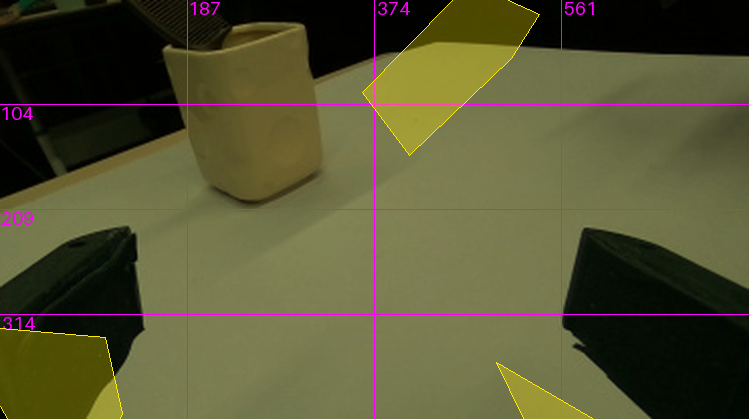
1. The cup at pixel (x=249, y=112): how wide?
roughly 99 mm
